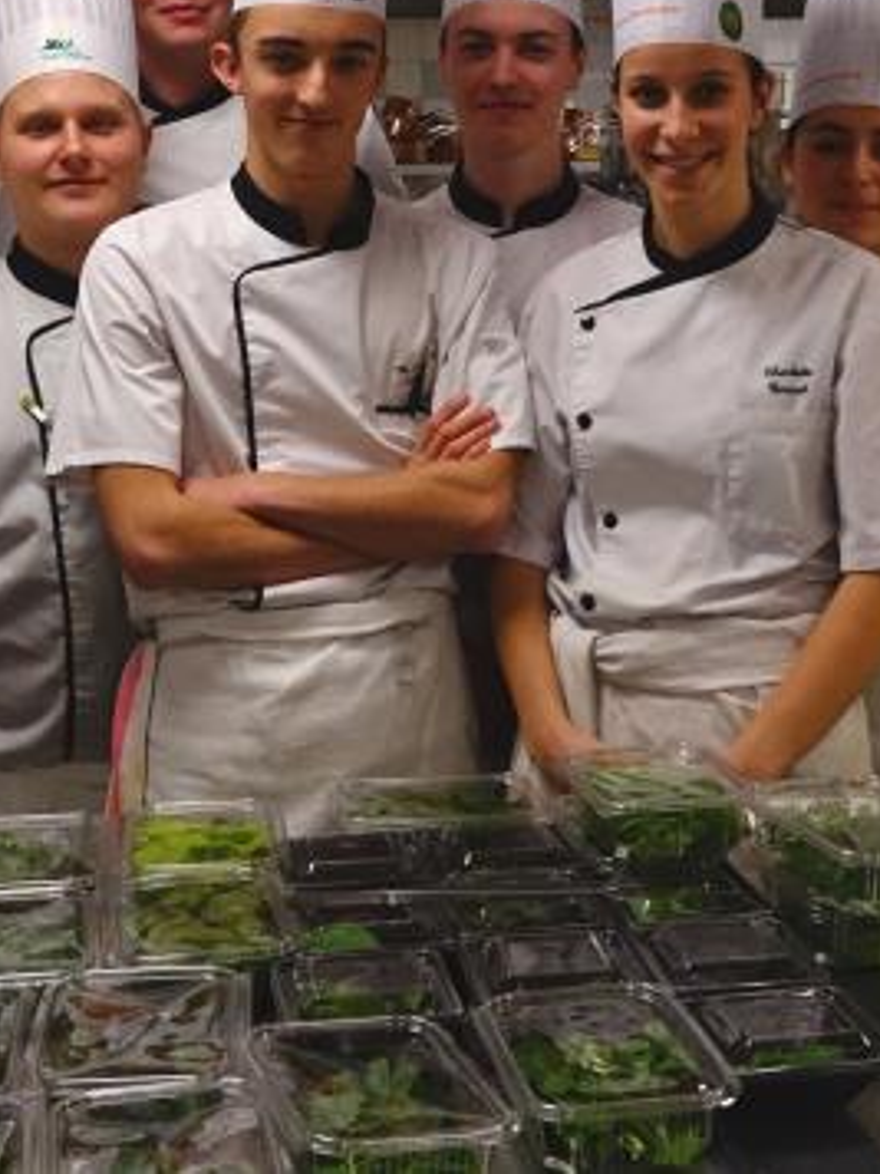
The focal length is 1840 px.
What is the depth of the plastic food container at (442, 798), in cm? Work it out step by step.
Edges: (333, 814), (526, 804)
Physical size ≈ 16.2 cm
Size in pixels = √((526 - 333)² + (814 - 804)²) = 193 px
Depth = focal length × physical size / size in pixels = 1840 × 16.2 / 193 = 154.4 cm
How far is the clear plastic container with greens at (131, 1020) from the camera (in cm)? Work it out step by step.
Edges: (37, 1032), (250, 1016)
Physical size ≈ 13.2 cm
Size in pixels = √((250 - 37)² + (1032 - 1016)²) = 214 px
Depth = focal length × physical size / size in pixels = 1840 × 13.2 / 214 = 113.5 cm
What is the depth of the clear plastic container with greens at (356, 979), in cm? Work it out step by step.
Edges: (273, 985), (454, 985)
Physical size ≈ 11.8 cm
Size in pixels = 454 - 273 = 181 px
Depth = focal length × physical size / size in pixels = 1840 × 11.8 / 181 = 120.0 cm
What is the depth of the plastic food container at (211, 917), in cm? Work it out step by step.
Edges: (116, 916), (285, 916)
Physical size ≈ 11.9 cm
Size in pixels = 285 - 116 = 169 px
Depth = focal length × physical size / size in pixels = 1840 × 11.9 / 169 = 129.6 cm
